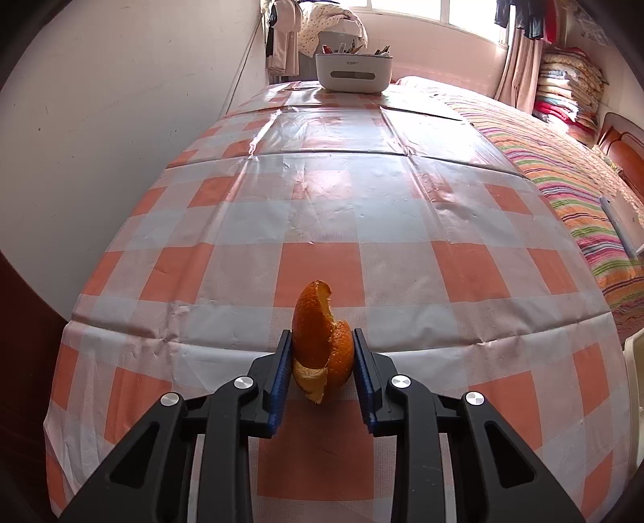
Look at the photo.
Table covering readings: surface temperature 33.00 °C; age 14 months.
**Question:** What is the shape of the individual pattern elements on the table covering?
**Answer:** Square or rectangular

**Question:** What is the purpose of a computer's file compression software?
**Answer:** File compression software reduces the amount of storage space that files occupy.

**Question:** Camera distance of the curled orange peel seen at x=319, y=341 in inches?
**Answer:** 4.0 inches

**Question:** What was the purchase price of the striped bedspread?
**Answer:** The purchase price of the bedspread cannot be determined from the photo.

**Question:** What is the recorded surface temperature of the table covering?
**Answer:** The recorded surface temperature of the table covering is 33.00 °C.

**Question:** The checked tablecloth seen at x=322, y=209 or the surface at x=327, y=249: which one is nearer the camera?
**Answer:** the surface at x=327, y=249

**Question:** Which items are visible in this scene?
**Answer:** Gripper, peel, tablecloth, bed, white container, folded fabrics, hanging clothes

